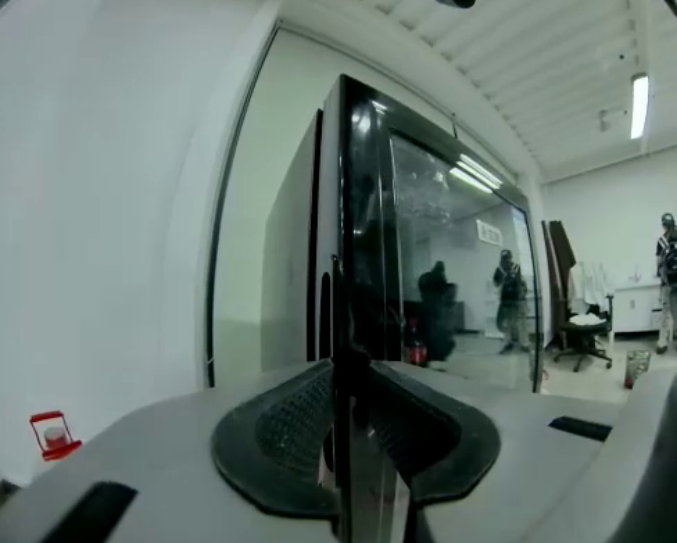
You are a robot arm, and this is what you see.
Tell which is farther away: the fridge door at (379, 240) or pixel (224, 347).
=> I'd go with pixel (224, 347).
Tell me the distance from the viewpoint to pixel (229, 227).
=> 75.2 centimetres.
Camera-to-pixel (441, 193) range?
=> 15.9 centimetres.
